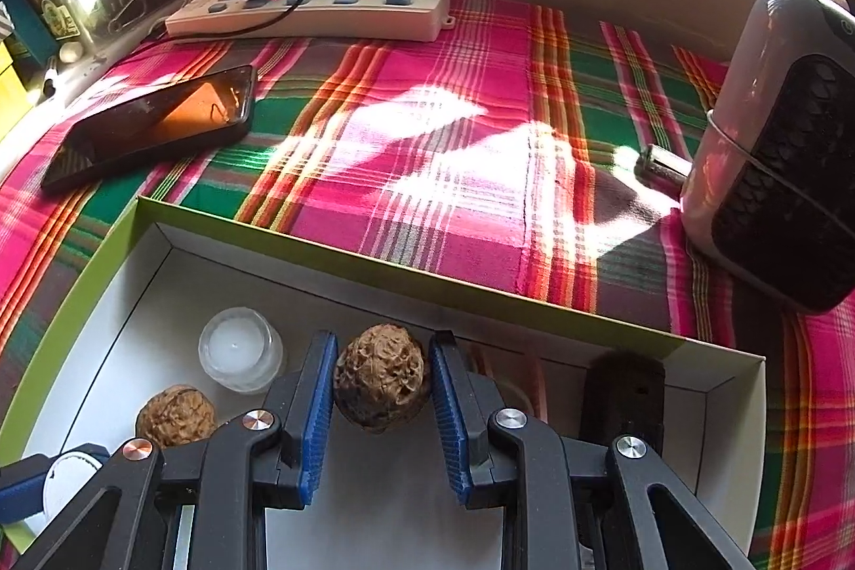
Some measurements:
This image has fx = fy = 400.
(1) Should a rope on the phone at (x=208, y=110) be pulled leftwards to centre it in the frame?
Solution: no
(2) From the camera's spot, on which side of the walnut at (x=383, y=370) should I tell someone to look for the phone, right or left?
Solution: left
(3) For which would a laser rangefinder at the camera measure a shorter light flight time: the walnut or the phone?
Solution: the walnut
